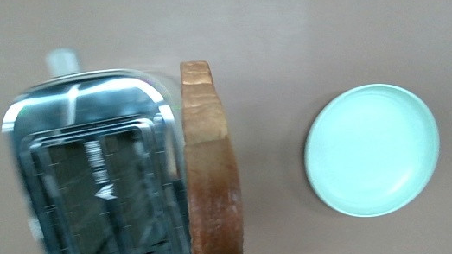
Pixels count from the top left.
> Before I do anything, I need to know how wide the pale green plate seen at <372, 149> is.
8.1 in
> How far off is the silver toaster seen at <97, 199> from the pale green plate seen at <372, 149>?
15.3 in
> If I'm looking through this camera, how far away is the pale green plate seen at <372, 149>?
19.9 in
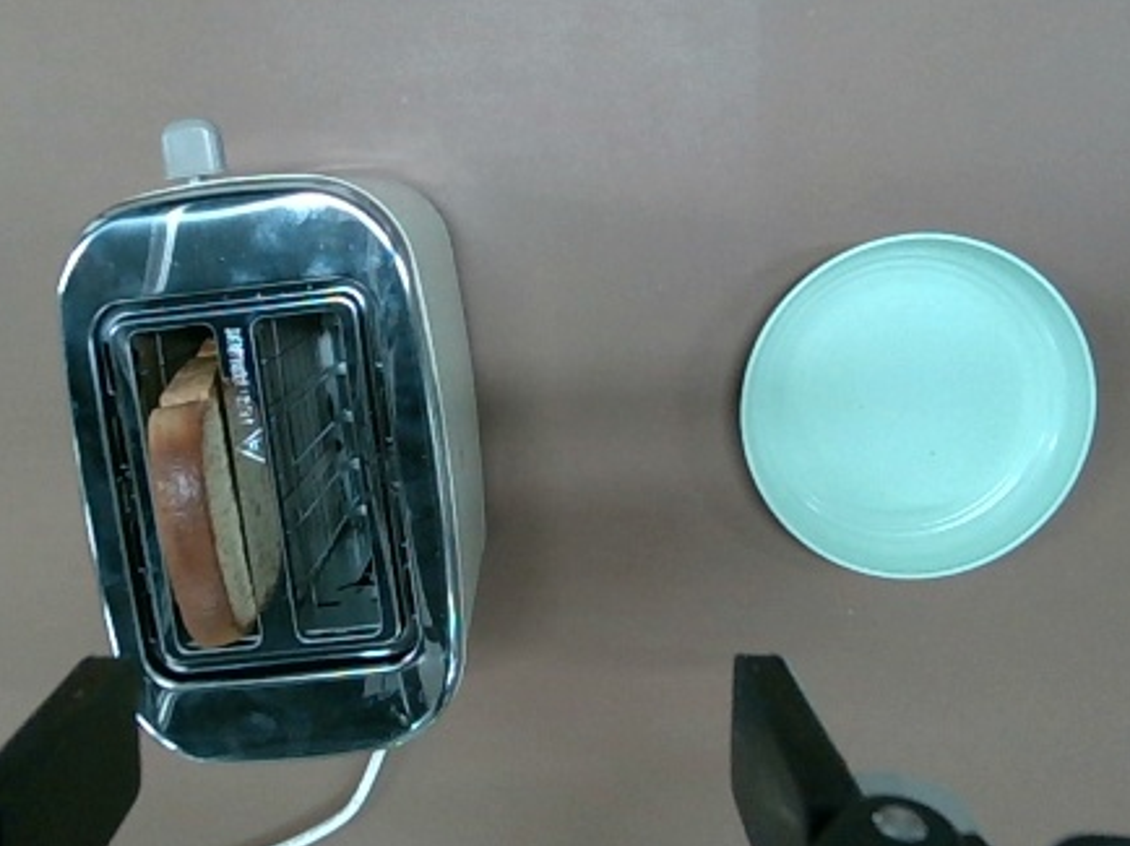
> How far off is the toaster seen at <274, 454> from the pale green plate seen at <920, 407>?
14.6 in
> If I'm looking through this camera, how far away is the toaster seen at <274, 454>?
16.8 in
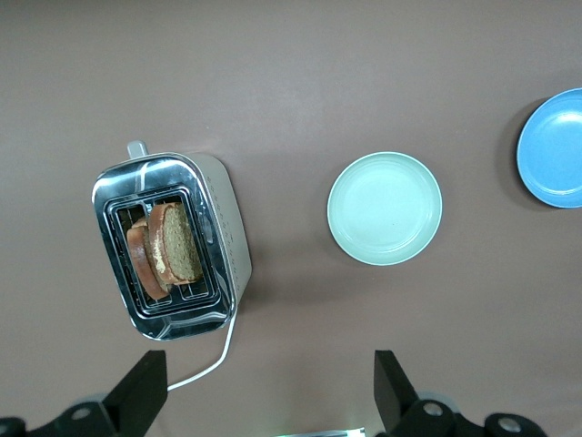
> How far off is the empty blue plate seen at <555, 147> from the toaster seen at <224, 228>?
22.6 in
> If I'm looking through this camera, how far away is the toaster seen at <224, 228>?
19.3 in
